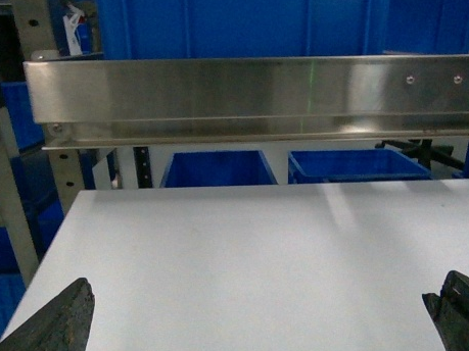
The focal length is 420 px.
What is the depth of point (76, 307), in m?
0.089
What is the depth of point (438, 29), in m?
0.957
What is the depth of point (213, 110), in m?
0.482
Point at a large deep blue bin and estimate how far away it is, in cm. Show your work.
Pixel: (171, 1)
Opposite edges: (97, 2), (388, 2)
Size in the image = 388 - 97 = 291 px
Real size ≈ 32.0 cm
Depth = focal length * real size / size in the image = 420 * 32.0 / 291 = 46.2 cm
